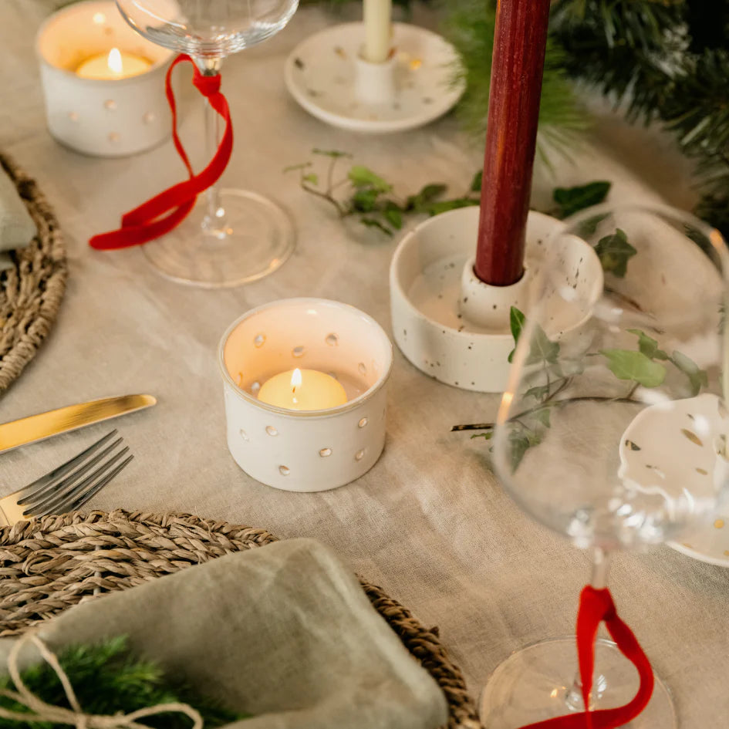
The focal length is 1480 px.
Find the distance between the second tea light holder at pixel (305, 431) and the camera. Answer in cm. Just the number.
64.7
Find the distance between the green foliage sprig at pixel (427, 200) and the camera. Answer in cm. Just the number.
82.7
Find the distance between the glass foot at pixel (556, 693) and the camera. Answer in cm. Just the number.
61.0
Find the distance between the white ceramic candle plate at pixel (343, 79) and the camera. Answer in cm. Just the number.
88.9
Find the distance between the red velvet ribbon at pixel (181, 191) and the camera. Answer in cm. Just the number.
78.9
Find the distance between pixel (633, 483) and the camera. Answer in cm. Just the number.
58.8
